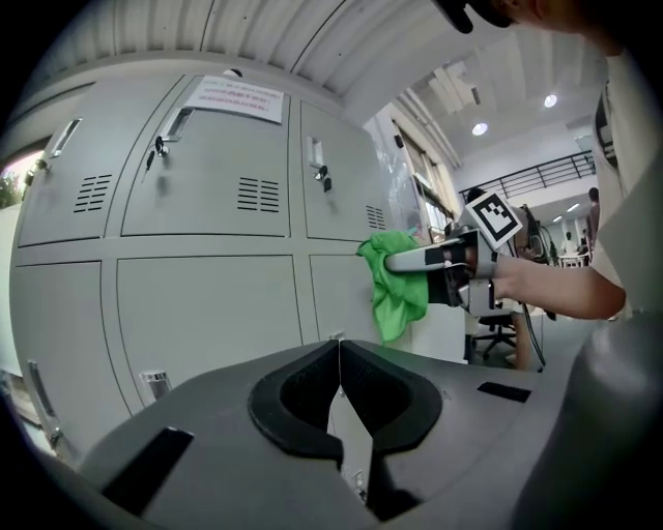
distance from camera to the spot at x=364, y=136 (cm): 46.5
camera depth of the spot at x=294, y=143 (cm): 29.1
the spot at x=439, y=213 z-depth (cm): 333.1
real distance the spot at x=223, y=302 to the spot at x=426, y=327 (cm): 55.8
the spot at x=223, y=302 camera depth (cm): 18.4
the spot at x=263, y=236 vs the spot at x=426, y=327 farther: spot at x=426, y=327
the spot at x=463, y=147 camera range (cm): 378.2
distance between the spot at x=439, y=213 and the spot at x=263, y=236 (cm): 426.9
